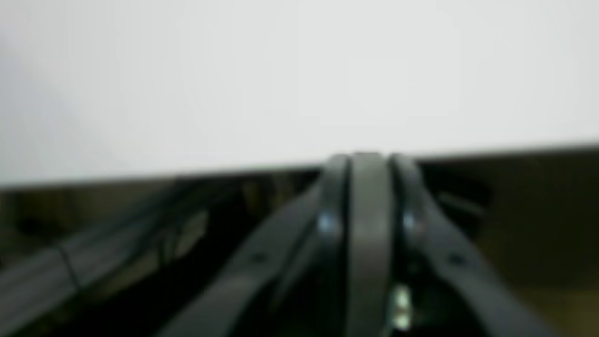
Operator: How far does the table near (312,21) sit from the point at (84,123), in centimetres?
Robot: around 11.3 cm
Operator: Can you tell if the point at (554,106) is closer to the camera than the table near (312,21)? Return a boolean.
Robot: true
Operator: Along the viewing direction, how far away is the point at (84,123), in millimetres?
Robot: around 212 mm
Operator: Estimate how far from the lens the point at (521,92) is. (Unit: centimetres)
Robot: around 12.4 cm
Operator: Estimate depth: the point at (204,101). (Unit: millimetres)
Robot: around 178 mm
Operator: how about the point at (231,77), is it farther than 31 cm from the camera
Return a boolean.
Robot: false
